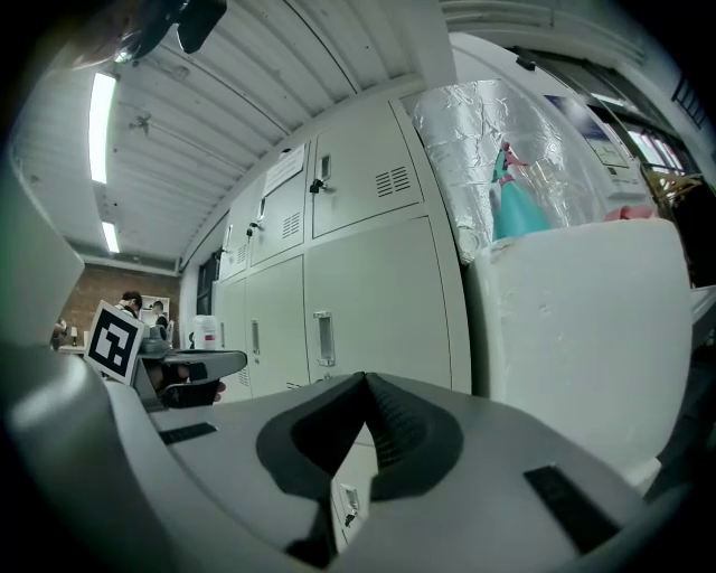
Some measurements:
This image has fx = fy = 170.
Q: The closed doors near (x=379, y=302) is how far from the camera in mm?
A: 299mm
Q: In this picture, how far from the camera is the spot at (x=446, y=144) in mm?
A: 347mm
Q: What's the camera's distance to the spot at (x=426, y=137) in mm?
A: 375mm
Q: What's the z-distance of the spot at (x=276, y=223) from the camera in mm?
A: 485mm
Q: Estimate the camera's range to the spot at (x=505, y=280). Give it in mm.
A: 168mm
